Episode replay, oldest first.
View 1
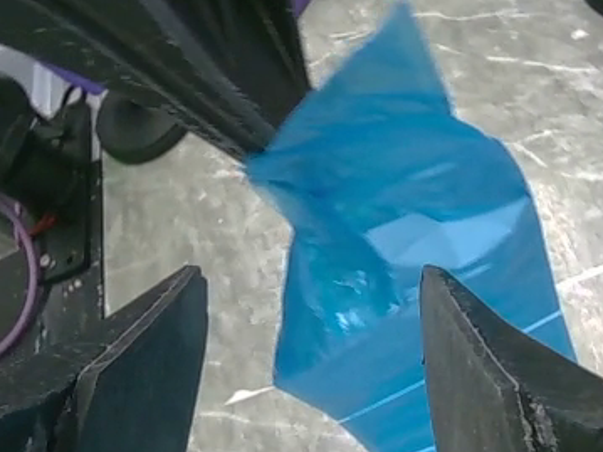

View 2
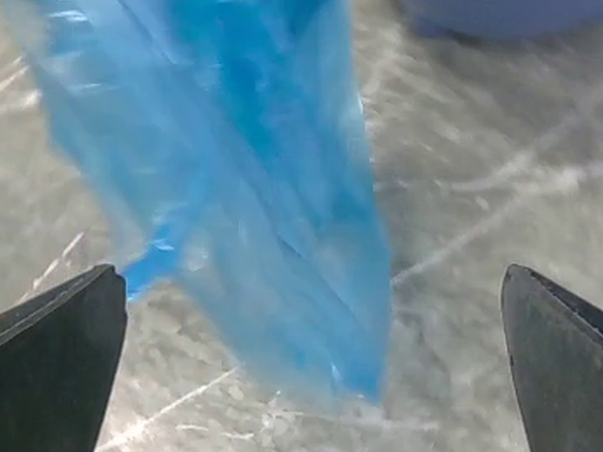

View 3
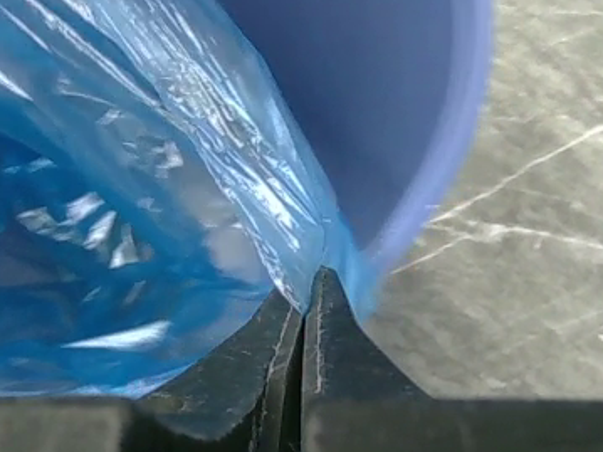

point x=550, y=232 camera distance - 464 mm
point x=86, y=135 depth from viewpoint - 190 mm
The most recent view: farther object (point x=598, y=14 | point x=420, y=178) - point x=598, y=14
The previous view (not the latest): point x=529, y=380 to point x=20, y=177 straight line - 428 mm
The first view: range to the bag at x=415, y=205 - 163 mm
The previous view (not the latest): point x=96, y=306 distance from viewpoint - 135 mm
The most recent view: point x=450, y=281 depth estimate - 451 mm
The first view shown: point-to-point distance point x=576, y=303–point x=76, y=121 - 504 mm
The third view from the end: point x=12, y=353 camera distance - 579 mm
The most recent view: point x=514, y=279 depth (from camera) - 453 mm
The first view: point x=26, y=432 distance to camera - 68 mm
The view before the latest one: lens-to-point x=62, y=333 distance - 120 mm
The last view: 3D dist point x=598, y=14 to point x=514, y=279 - 236 mm
